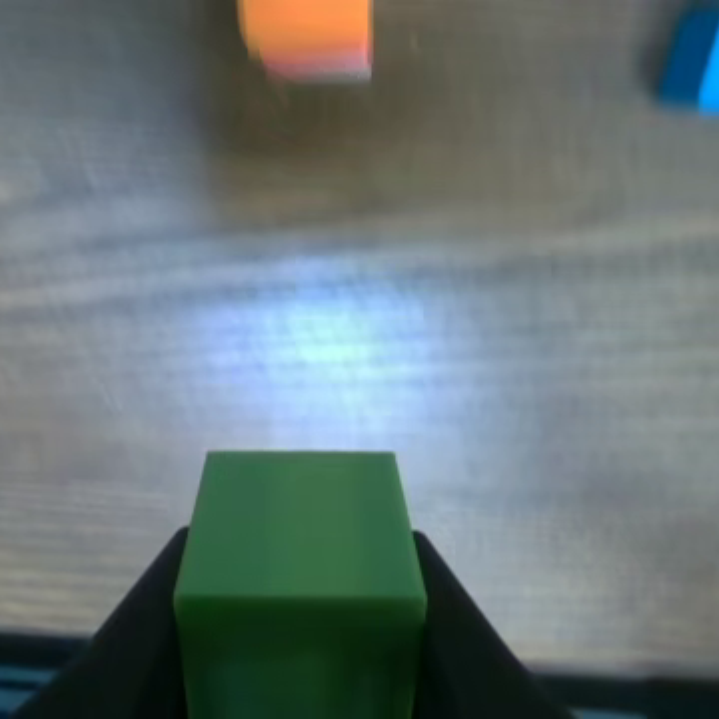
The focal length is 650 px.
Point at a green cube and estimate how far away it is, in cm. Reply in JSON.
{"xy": [298, 586], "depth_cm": 6.8}
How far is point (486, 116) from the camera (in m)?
0.205
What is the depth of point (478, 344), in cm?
23.5
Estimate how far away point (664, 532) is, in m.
0.260
